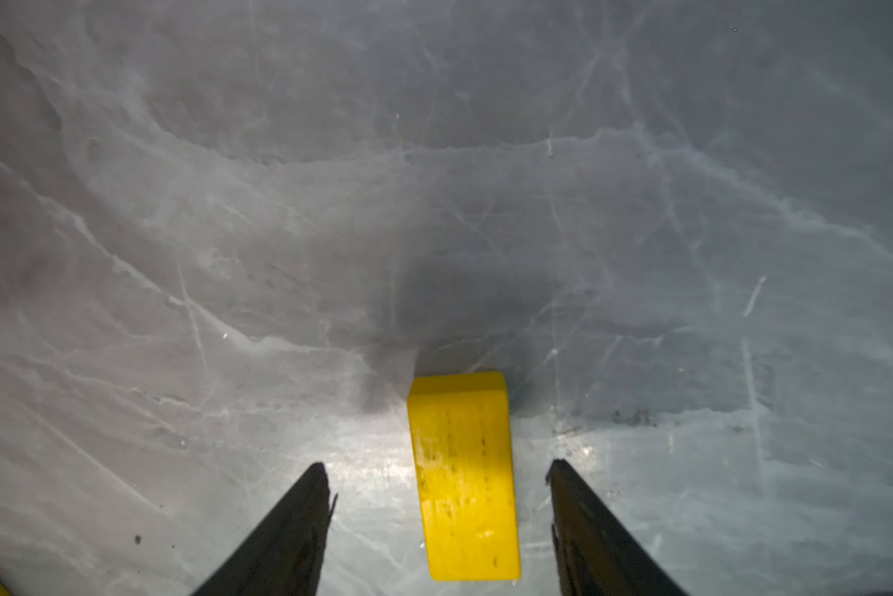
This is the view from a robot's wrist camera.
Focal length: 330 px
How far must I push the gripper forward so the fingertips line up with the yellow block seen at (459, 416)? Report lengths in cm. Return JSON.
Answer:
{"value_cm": 0.8}
